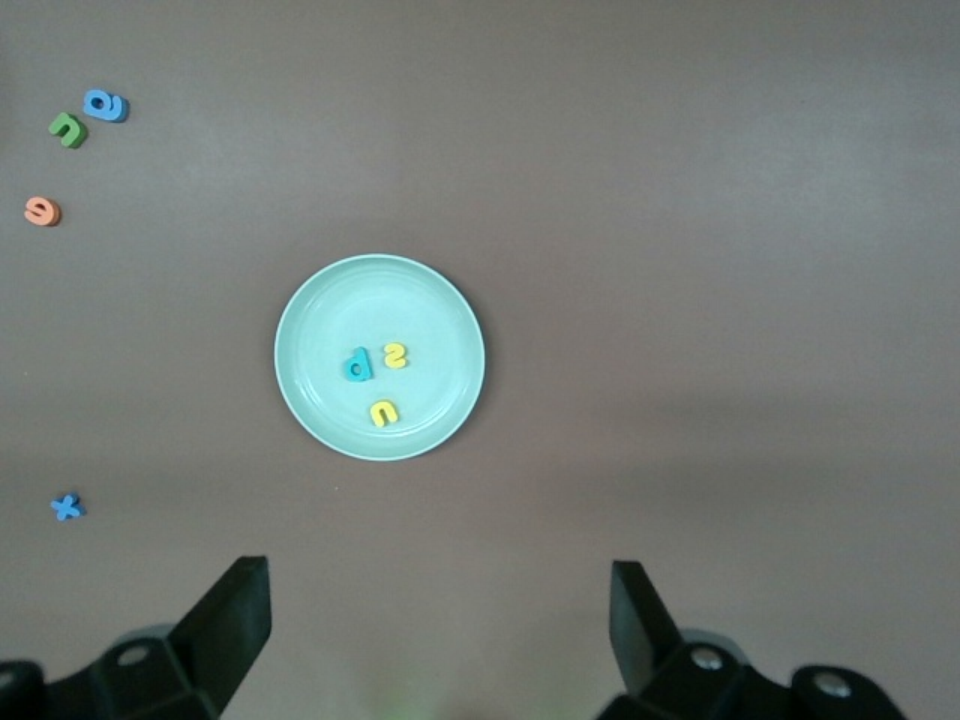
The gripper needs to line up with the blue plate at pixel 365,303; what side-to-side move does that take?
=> Left by 9.9 centimetres
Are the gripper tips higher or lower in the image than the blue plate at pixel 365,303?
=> Lower
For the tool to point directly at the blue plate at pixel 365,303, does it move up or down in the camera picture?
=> Up
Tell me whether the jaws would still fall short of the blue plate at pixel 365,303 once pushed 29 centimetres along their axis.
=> Yes
